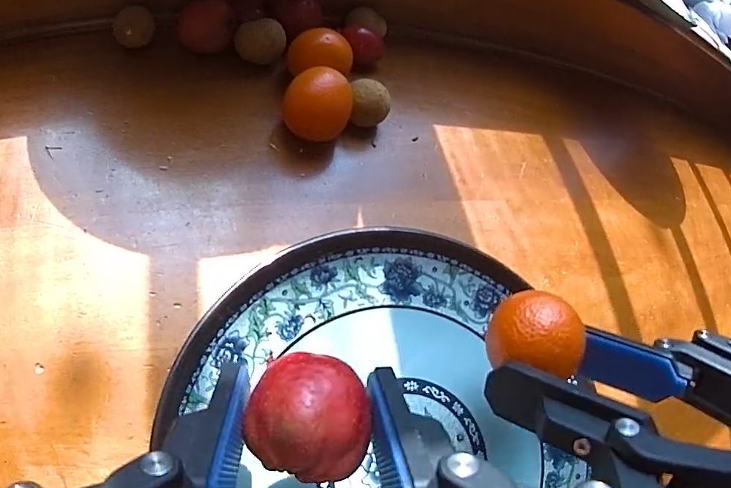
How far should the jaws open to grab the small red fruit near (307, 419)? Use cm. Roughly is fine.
3 cm
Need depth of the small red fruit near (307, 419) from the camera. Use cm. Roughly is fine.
10 cm
